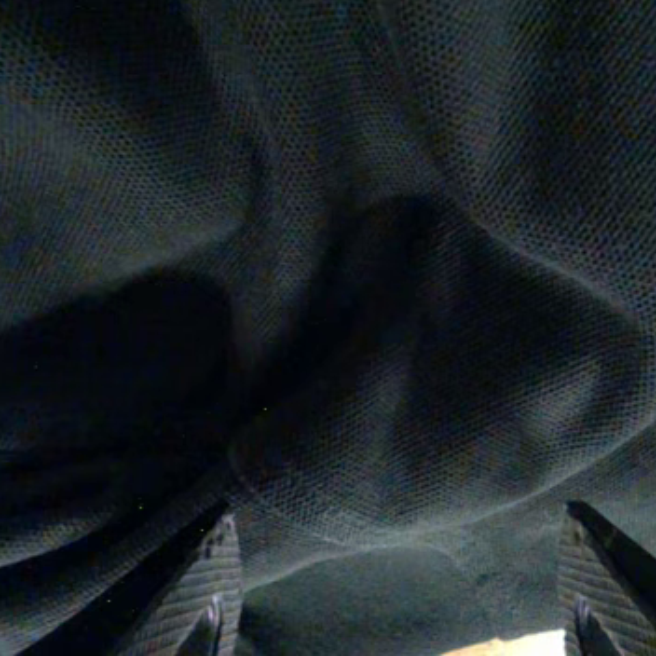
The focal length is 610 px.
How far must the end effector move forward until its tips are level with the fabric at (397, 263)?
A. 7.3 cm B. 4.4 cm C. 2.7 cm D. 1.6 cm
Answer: C
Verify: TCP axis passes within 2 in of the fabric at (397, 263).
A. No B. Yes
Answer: B
